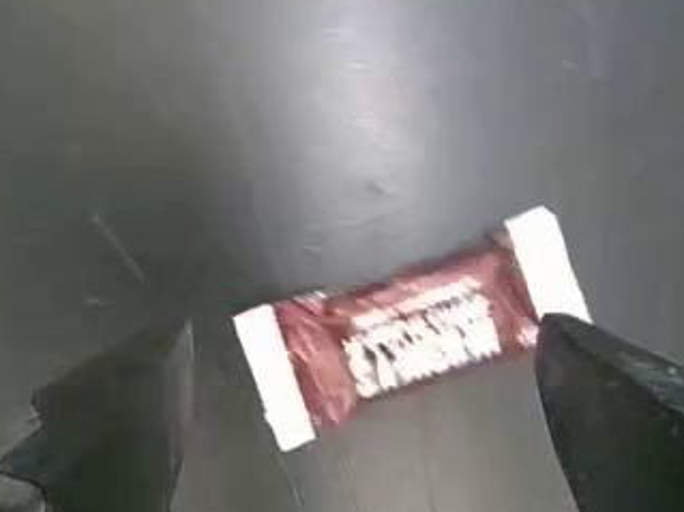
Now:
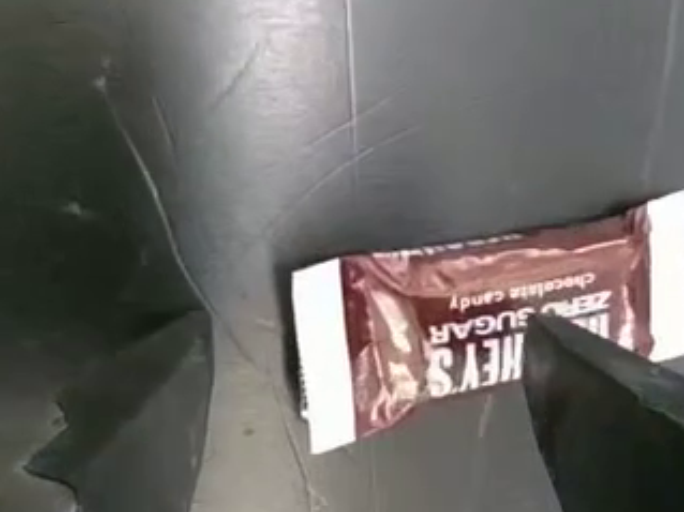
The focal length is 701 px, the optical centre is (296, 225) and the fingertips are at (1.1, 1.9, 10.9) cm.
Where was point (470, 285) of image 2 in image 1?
[374, 308]
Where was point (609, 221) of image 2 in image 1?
[476, 244]
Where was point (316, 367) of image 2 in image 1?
[266, 383]
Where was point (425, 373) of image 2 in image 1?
[352, 379]
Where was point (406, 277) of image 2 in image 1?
[323, 310]
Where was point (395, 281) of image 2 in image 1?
[316, 314]
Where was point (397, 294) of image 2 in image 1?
[319, 323]
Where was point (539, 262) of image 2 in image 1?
[427, 282]
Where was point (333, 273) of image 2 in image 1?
[267, 314]
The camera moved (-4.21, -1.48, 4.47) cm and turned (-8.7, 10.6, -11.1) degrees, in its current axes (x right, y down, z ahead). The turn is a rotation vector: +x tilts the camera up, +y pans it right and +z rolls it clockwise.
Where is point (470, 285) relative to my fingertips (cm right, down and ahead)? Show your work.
In image 1: (374, 308)
Lens distortion: small
With the camera's turn undone = (374, 308) rotated by (8.7, -10.6, 11.1) degrees = (237, 202)
Parallax in x = 237 − 470 = -233 px
Pixels from centre = 237 − 296 = -59 px
Depth = (focal length × move right − pixels from centre × move ahead) / parallax = (701 × (-4.21) − (-59) × 4.47) / (-233) = (-2951.21 − (-263.73)) / (-233) = -2687.48 / (-233) = 11.5 cm
Right of the camera = (x − centre x) × depth / focal length = (470 − 296) × 11.5 / 701 = 2.9 cm
Down from the camera = (y − centre y) × depth / focal length = (285 − 225) × 11.5 / 701 = 1.0 cm
Offset = (right, down, depth) − fingertips = (2.9, 1.0, 11.5) − (1.1, 1.9, 10.9) = (1.8, -0.9, 0.6) cm
Between the fingers? maybe
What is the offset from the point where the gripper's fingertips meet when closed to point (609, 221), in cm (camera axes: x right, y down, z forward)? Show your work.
In image 1: (476, 244)
Lens distortion: small
With the camera's turn undone = (476, 244) rotated by (8.7, -10.6, 11.1) degrees = (347, 160)
Parallax in x = 347 − 609 = -262 px
Pixels from centre = 347 − 296 = 51 px
Depth = (focal length × move right − pixels from centre × move ahead) / parallax = (701 × (-4.21) − 51 × 4.47) / (-262) = (-2951.21 − 227.97) / (-262) = -3179.18 / (-262) = 12.1 cm
Right of the camera = (x − centre x) × depth / focal length = (609 − 296) × 12.1 / 701 = 5.4 cm
Down from the camera = (y − centre y) × depth / focal length = (221 − 225) × 12.1 / 701 = -0.1 cm
Offset = (right, down, depth) − fingertips = (5.4, -0.1, 12.1) − (1.1, 1.9, 10.9) = (4.3, -2.0, 1.2) cm
Between the fingers? no
